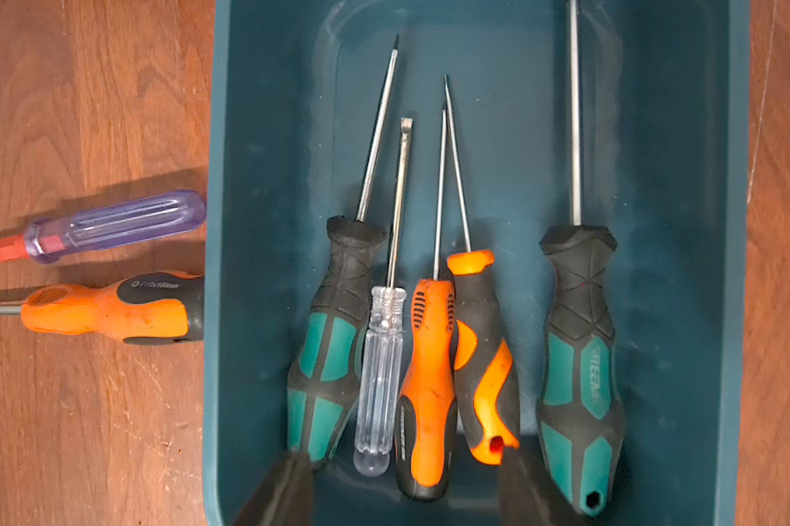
**To move the view from the black-and-orange screwdriver seen at <483, 359> over to the long teal screwdriver seen at <328, 363>, should the frame pan left or right?**
left

**A bar sliding in from the right side of the image would reach which one last, the black-and-orange screwdriver seen at <483, 359> or the long teal screwdriver seen at <328, 363>?**
the long teal screwdriver

**If the orange-handled screwdriver seen at <150, 308> swapped spots with whatever lies at the centre of the frame, would the orange-handled screwdriver seen at <150, 308> head right or left?**
right

